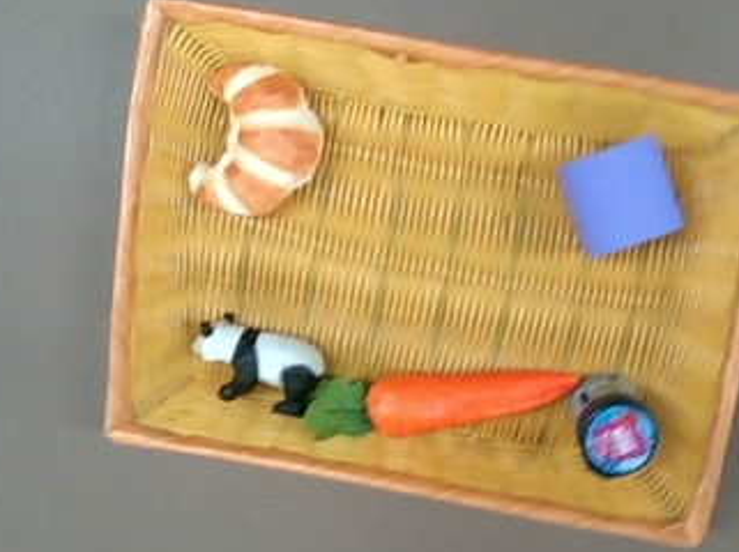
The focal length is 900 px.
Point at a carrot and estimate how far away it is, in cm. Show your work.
Location: (406, 403)
Opposite edges: (366, 408), (572, 390)
Apparent span = √((572 − 366)² + (408 − 390)²) = 207 px
Actual span ≈ 13.9 cm
Distance = focal length × actual span / apparent span = 900 × 13.9 / 207 = 60.4 cm
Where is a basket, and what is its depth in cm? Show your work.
Location: (427, 254)
Opposite edges: (392, 489), (466, 49)
Apparent span = √((466 − 392)² + (489 − 49)²) = 446 px
Actual span ≈ 28.1 cm
Distance = focal length × actual span / apparent span = 900 × 28.1 / 446 = 56.7 cm
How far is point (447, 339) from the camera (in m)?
0.623
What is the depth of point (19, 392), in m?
0.644
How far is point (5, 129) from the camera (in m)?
0.625
